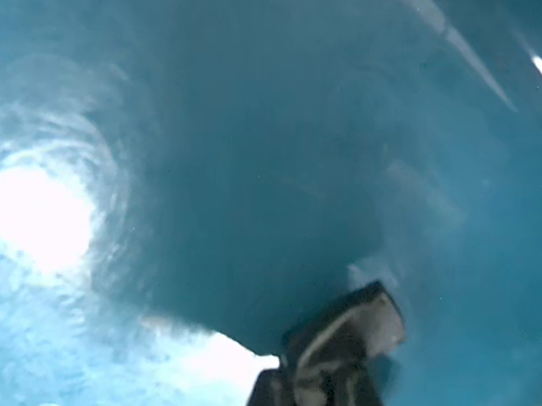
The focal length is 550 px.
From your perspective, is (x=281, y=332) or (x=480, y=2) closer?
(x=480, y=2)

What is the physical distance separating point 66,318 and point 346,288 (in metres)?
0.049

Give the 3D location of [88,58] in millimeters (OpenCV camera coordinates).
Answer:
(-27, -21, 83)

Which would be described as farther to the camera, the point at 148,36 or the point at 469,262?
the point at 469,262

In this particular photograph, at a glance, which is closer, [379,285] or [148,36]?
[148,36]

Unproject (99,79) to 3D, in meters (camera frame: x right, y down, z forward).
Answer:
(-0.026, -0.018, 0.085)

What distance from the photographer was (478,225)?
0.332 feet

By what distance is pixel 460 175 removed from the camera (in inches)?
3.80

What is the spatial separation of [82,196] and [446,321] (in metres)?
0.069

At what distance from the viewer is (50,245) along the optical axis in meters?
0.097

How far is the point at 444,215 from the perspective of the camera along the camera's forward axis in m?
0.100

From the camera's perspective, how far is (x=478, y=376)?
4.52 inches

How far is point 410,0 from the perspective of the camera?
0.083 m

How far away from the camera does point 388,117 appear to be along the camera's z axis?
9.1 cm

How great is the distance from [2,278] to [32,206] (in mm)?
14

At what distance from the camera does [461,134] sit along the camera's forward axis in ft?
0.306

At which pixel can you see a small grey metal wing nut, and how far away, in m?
(355, 323), 0.103 m

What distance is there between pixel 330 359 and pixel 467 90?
50 mm
